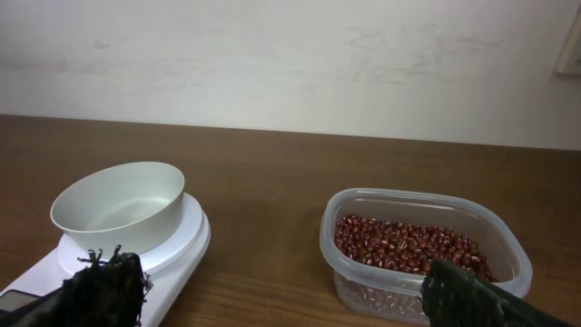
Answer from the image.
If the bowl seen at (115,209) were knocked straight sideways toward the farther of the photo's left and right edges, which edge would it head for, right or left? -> right
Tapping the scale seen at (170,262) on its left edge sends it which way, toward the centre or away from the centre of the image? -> toward the centre
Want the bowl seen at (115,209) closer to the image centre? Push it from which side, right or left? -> left
